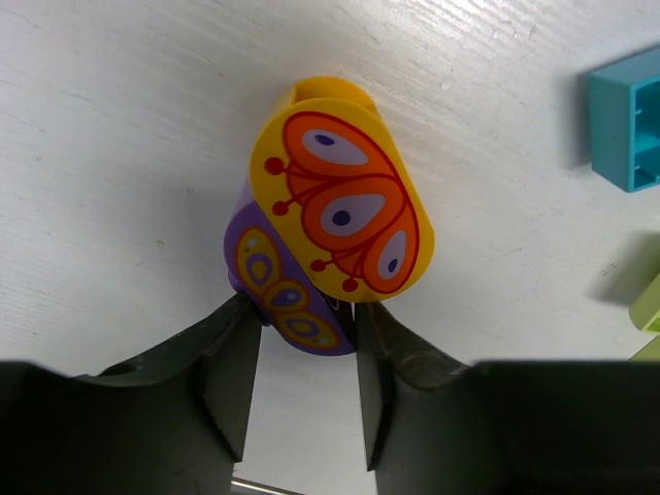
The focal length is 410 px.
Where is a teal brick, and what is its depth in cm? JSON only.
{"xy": [626, 119], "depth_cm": 10.6}
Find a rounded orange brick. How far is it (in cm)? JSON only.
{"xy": [340, 206], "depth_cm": 10.9}
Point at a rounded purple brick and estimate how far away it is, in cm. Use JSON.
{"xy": [275, 281], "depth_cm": 12.3}
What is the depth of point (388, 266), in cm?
12.0
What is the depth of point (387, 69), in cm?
11.9
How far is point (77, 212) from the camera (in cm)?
14.4
